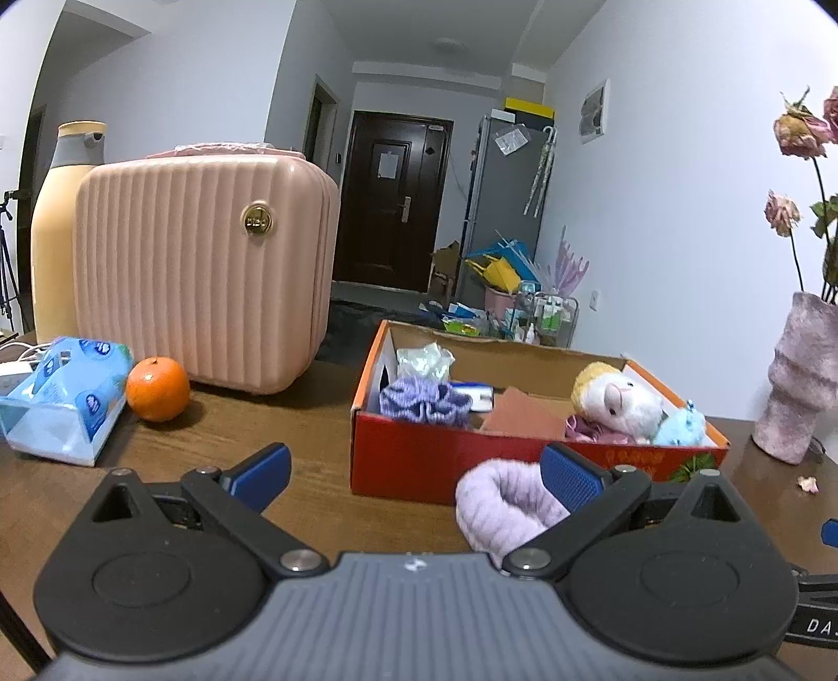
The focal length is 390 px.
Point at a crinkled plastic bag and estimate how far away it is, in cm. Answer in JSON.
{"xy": [424, 359], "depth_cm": 40.6}
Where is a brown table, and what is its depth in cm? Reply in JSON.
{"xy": [251, 435], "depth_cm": 31.6}
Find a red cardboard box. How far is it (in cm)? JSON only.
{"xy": [419, 456], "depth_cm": 25.3}
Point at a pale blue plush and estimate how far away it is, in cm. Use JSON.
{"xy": [681, 425], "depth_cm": 27.1}
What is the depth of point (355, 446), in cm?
25.3
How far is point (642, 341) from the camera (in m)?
1.233
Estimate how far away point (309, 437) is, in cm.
33.0
